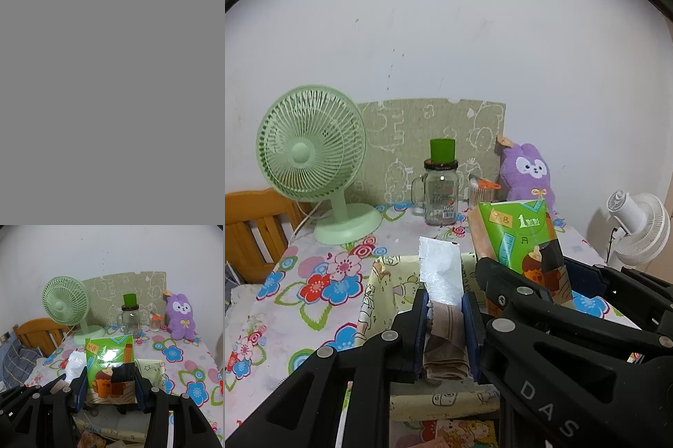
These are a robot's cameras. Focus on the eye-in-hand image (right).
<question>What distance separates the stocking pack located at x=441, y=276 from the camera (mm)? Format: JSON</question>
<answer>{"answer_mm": 120}</answer>
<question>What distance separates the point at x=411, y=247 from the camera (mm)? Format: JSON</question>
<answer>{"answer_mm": 399}</answer>
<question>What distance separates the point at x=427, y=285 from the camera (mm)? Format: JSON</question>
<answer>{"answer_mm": 114}</answer>
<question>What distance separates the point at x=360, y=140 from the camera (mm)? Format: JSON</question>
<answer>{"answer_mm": 306}</answer>
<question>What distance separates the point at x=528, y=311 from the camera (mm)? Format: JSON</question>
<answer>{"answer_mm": 70}</answer>
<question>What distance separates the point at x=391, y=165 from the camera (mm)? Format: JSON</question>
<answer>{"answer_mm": 524}</answer>
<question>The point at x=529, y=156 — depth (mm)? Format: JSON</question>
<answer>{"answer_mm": 505}</answer>
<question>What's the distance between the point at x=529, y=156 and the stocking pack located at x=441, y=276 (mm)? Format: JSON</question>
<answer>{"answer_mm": 487}</answer>
